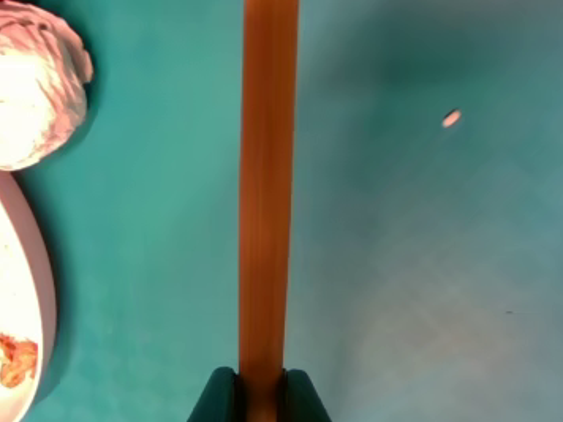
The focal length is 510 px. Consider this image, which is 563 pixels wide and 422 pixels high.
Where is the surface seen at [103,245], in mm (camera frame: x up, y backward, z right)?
(-14, -198, -70)

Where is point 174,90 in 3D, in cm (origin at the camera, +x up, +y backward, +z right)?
(4.0, -16.9, -3.5)

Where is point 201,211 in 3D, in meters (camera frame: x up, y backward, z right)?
(0.000, -0.181, -0.028)

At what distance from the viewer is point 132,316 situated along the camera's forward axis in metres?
0.205

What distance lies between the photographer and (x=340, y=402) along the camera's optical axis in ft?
0.627

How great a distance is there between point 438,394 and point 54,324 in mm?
150

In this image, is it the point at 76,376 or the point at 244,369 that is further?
the point at 76,376

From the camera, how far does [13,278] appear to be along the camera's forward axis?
0.205 metres

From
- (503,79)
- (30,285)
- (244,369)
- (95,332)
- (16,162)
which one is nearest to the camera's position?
(244,369)

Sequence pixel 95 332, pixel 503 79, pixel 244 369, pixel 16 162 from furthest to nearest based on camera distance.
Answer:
1. pixel 95 332
2. pixel 16 162
3. pixel 503 79
4. pixel 244 369

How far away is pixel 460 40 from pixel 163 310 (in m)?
0.141

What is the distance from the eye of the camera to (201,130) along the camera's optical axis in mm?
171

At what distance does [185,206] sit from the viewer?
182mm

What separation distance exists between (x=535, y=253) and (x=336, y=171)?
64mm

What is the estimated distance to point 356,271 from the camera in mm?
172

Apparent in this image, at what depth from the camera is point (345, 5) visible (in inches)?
5.77

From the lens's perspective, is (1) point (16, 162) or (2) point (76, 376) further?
(2) point (76, 376)

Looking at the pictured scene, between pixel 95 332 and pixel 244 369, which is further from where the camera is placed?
pixel 95 332

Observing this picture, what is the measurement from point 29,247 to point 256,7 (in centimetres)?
15.3

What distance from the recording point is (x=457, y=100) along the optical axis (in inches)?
5.78

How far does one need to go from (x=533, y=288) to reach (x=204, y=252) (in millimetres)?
108

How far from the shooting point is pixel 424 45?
0.145m

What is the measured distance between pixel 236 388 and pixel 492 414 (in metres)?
0.125
